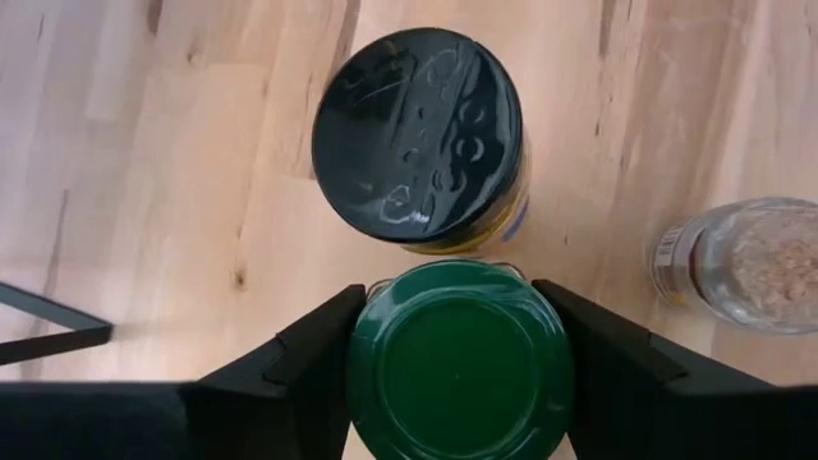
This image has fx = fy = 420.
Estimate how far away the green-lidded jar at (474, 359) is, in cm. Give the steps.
True span: about 4.4 cm
Endpoints: (348, 359), (571, 359)
Apparent span = 571 - 348 = 223 px
Distance from the camera = focal length * true span / apparent span = 420 * 4.4 / 223 = 8.3 cm
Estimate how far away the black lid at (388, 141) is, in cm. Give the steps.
True span: about 4.4 cm
Endpoints: (312, 141), (524, 141)
Apparent span = 524 - 312 = 212 px
Distance from the camera = focal length * true span / apparent span = 420 * 4.4 / 212 = 8.7 cm
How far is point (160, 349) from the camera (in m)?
0.232
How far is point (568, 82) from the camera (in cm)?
18.5
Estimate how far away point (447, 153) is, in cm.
8.1
